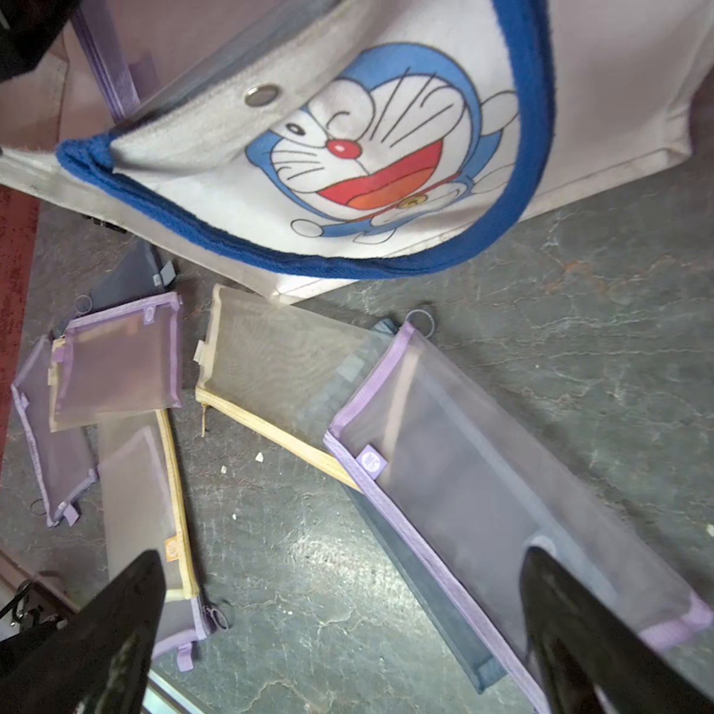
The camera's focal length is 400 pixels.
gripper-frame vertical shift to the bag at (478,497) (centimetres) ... down: 13
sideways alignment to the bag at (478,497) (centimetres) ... right: 10
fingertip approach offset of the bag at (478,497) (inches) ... 6
